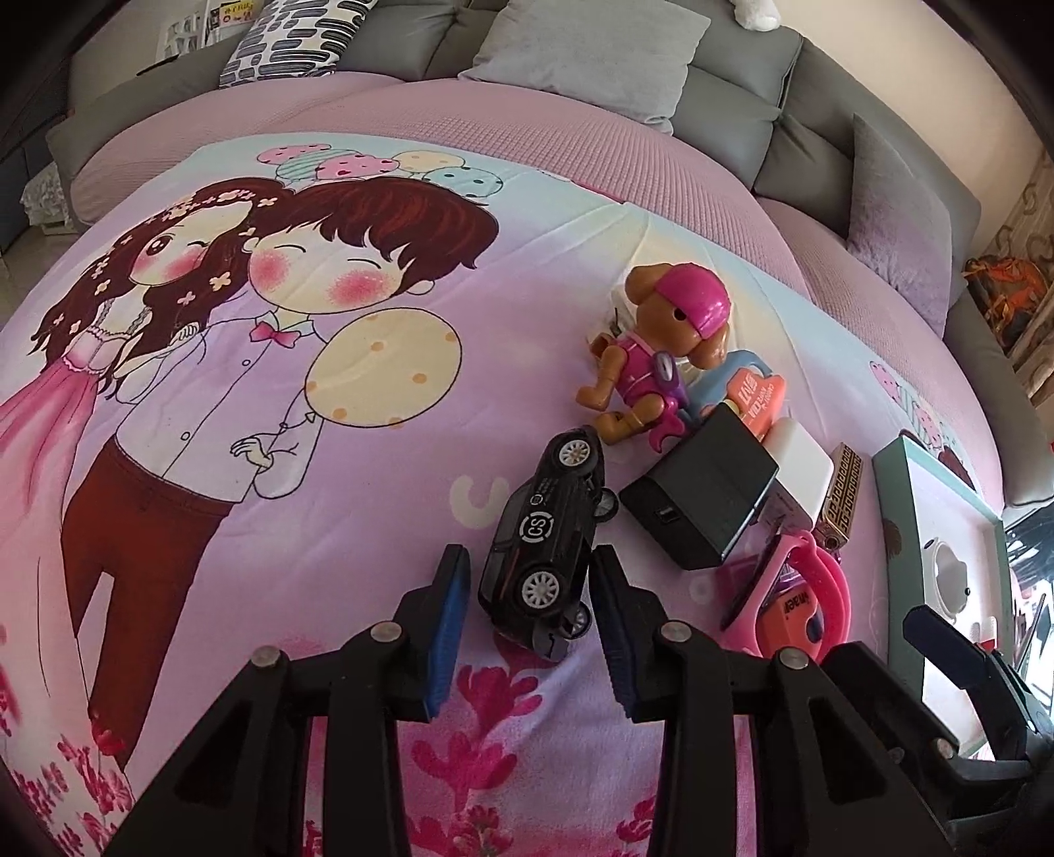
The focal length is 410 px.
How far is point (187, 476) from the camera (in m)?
0.109
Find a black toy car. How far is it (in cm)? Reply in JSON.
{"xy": [535, 566], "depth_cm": 10.2}
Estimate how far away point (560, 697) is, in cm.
10.8
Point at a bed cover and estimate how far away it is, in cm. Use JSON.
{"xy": [346, 442], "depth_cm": 13.4}
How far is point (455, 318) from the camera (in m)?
0.172
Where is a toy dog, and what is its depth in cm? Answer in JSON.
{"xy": [682, 304], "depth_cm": 13.2}
